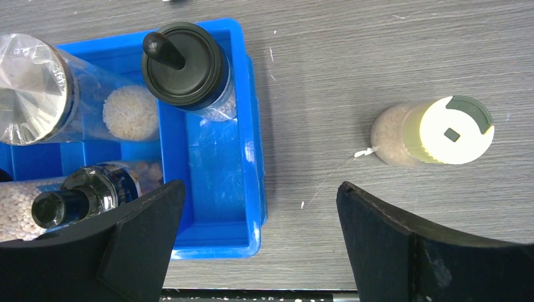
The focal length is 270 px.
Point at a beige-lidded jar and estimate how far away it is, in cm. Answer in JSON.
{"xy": [432, 132], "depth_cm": 18.3}
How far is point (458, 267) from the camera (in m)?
0.057
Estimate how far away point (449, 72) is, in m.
0.279
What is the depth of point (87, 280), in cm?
7.0
